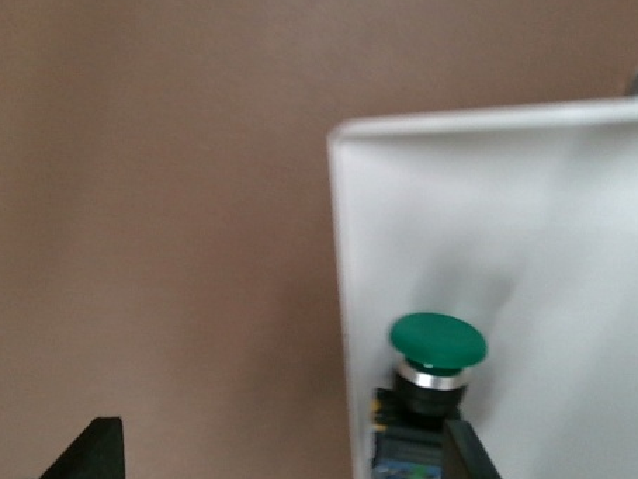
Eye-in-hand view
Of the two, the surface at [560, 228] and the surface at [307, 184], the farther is the surface at [307, 184].
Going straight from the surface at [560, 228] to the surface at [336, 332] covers 0.152 m.
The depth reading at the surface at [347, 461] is 0.341 m.
